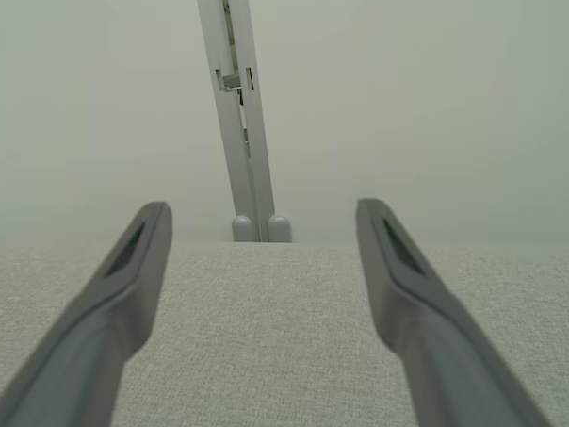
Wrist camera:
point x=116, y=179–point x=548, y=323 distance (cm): 73.7
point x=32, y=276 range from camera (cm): 47.6
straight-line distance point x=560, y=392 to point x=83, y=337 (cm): 30.4
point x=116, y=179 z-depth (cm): 86.4
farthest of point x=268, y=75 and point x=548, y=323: point x=268, y=75
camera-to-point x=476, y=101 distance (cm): 70.2
